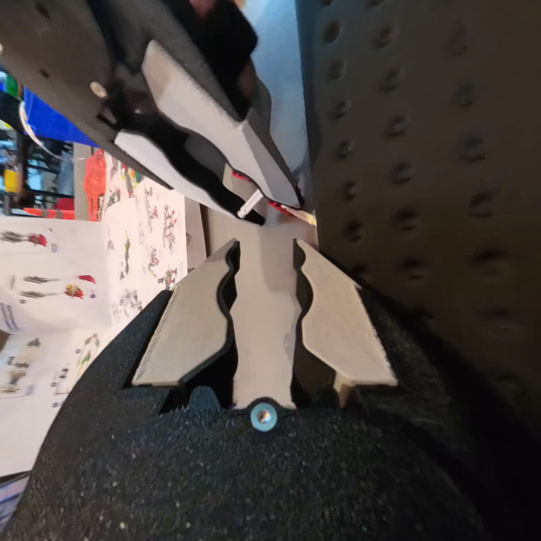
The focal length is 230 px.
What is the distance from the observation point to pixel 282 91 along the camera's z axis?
0.170 m

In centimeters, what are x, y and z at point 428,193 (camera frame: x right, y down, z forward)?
(6.6, -3.3, 9.8)

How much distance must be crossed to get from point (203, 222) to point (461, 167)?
201 millimetres

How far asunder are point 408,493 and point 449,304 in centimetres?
7.5

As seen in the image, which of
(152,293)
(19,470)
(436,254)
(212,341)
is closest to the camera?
(212,341)

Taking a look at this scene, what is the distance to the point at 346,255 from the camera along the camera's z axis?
122 millimetres

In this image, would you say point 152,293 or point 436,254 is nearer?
point 436,254

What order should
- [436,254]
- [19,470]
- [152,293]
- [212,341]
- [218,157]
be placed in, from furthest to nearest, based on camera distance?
1. [19,470]
2. [152,293]
3. [218,157]
4. [436,254]
5. [212,341]

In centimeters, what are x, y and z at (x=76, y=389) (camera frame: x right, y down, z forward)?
(-5.0, 3.1, 6.1)

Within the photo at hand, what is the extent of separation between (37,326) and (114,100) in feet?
1.359

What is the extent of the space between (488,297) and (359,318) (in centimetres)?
5.0

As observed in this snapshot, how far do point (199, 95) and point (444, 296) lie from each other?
129 mm

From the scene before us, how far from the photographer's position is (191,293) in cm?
9.2

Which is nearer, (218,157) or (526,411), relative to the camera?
(526,411)

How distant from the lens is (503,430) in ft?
0.278

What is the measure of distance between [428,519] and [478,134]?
0.116 metres

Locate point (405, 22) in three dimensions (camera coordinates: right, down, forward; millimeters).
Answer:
(59, -110, 102)

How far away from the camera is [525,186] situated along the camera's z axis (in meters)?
0.081

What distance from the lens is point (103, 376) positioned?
0.063 meters

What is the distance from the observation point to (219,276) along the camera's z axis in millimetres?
101

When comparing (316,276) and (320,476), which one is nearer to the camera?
(320,476)

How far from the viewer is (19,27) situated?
0.283ft

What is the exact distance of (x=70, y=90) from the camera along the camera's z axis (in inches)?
4.14
